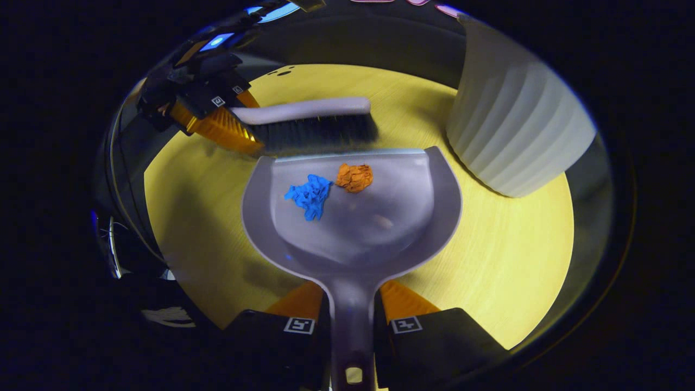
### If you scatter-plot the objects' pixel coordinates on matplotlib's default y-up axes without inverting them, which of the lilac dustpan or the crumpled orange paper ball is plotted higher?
the lilac dustpan

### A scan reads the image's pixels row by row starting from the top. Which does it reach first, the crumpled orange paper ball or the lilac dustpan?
the crumpled orange paper ball

